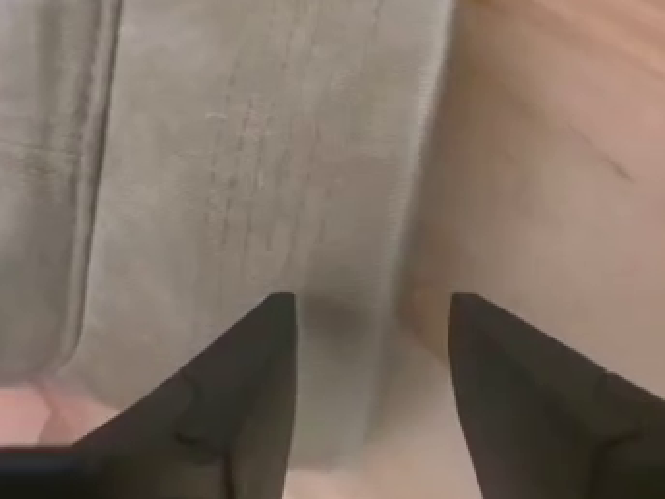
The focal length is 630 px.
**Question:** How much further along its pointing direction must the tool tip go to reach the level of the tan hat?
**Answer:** Roughly 32 millimeters ahead of the tips.

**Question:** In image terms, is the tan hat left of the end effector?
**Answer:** yes

